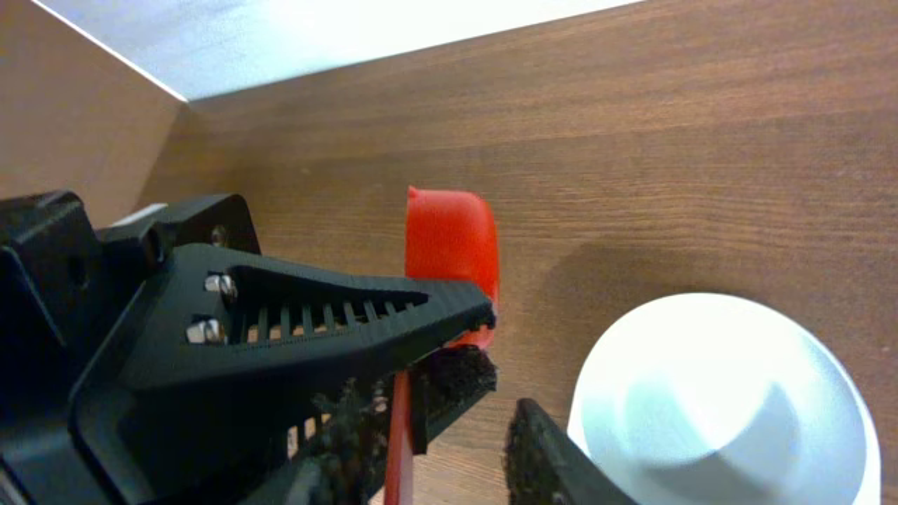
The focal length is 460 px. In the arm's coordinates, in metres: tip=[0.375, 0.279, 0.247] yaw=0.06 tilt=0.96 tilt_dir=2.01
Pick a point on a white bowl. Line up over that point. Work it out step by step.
White bowl: pixel (721, 414)
Going straight down, the gripper lands at: (608, 447)
Gap right in the image: about 0.059 m
Gap up in the image: about 0.016 m
Image right, in the arm's axes = (cos(yaw), sin(yaw)) = (cos(0.06), sin(0.06)) = (0.998, 0.060)
Image up, in the arm's axes = (-sin(yaw), cos(yaw)) = (-0.060, 0.998)
Move = gap right * image right + gap up * image up = 0.059 * (0.998, 0.060) + 0.016 * (-0.060, 0.998) = (0.058, 0.020) m
Target = tip + move = (0.375, 0.279) + (0.058, 0.020) = (0.433, 0.299) m
Distance to move = sqrt(0.058^2 + 0.020^2) = 0.061 m
Lined up already (within 0.02 m)? 0.061 >= 0.02, so no
